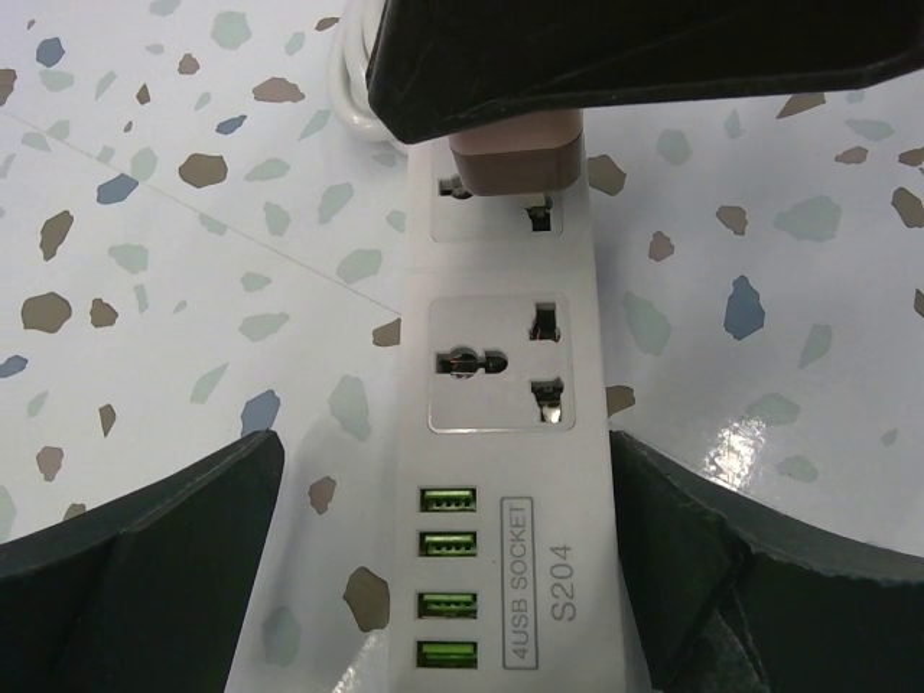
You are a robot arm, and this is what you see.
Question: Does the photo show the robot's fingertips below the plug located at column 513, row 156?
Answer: Yes.

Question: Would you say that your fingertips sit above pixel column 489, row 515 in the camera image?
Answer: Yes.

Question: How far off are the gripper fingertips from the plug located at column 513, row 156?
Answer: 74 mm in a straight line.

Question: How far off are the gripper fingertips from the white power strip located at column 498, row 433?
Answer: 27 mm in a straight line.

